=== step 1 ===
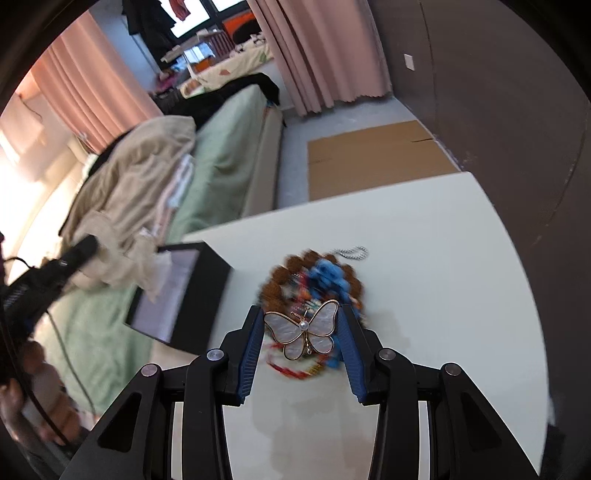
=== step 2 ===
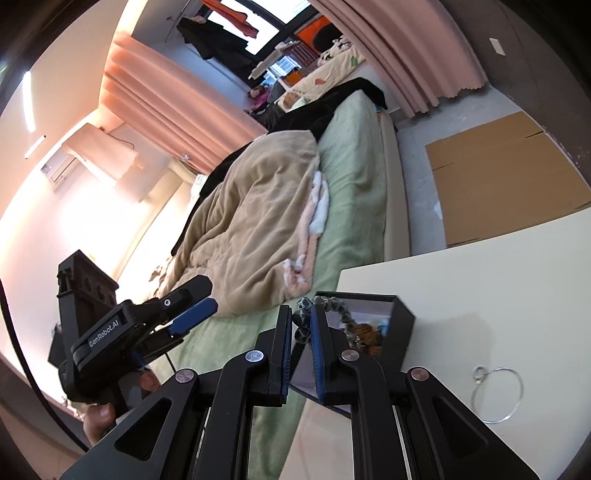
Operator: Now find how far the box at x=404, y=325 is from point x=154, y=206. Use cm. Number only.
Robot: 235.9
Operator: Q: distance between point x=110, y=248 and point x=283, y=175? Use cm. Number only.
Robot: 196.4
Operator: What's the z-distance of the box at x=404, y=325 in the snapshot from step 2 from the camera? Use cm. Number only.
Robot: 19.1
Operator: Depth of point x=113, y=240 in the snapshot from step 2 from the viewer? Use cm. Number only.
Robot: 158.6
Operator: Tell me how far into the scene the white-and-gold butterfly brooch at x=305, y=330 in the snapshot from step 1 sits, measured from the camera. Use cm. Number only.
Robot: 13.1
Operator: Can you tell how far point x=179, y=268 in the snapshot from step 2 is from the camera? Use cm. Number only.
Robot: 91.5
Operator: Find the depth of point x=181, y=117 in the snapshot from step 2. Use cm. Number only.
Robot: 155.3
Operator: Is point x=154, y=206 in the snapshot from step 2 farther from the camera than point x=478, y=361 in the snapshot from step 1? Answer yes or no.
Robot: yes
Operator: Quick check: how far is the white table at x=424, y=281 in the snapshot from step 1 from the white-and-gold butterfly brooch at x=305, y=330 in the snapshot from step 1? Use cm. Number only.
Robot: 12.0
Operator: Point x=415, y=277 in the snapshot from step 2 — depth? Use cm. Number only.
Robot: 23.9
